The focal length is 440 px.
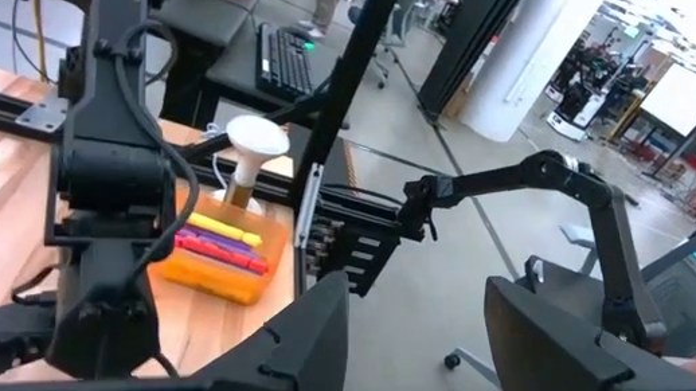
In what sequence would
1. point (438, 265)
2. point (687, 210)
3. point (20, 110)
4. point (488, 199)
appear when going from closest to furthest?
point (20, 110), point (438, 265), point (488, 199), point (687, 210)

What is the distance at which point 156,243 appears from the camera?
0.314 metres

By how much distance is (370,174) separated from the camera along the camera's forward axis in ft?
9.496

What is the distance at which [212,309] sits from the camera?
585 mm

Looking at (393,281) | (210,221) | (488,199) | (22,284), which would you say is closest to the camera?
(22,284)

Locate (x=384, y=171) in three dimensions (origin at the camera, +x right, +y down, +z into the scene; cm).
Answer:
(26.0, -16.5, 301.8)

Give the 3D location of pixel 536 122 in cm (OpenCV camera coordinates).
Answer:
(244.4, -93.9, 549.5)

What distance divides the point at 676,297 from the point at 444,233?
56.86 inches

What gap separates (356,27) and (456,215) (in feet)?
7.962

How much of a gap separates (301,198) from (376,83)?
3847 mm

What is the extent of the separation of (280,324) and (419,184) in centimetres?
80.4

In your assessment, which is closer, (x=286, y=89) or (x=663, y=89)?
(x=286, y=89)

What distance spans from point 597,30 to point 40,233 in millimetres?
5975

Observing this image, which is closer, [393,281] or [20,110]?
[20,110]

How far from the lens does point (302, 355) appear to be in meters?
0.065

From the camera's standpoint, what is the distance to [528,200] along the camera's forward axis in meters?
3.669

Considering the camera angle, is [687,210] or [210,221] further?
[687,210]

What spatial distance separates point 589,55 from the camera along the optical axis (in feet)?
16.997

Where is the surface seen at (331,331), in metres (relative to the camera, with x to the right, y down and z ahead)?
(-0.003, 0.025, 0.081)

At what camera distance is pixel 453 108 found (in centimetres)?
436.8

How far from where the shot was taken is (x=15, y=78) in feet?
2.676

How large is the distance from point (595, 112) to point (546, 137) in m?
0.759

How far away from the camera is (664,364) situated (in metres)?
0.059
